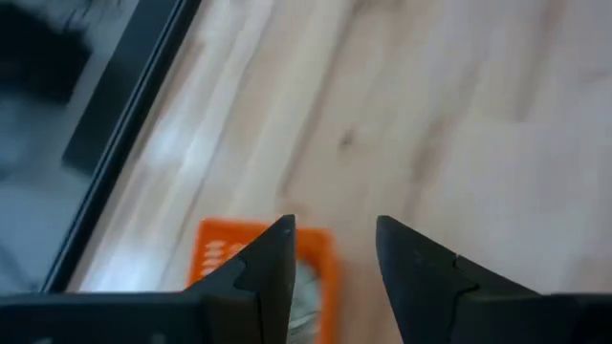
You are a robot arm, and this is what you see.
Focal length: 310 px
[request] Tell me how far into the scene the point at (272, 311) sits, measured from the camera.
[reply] Approximately 68 mm
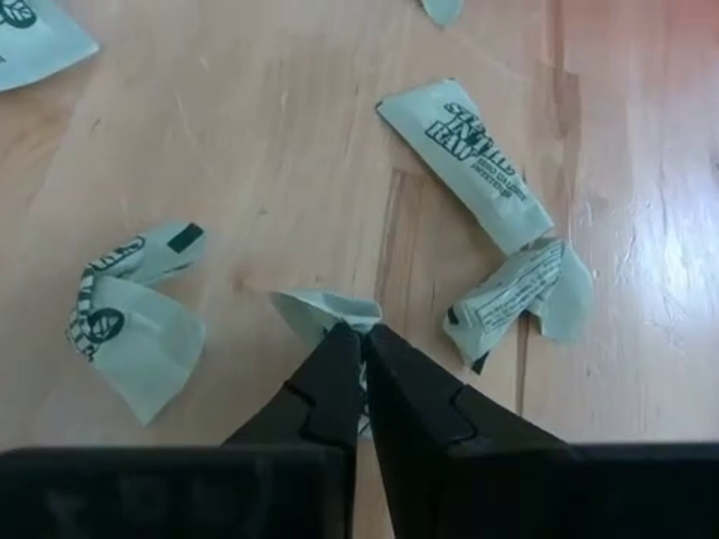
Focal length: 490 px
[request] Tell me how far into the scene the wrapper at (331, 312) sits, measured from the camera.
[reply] Approximately 116 mm
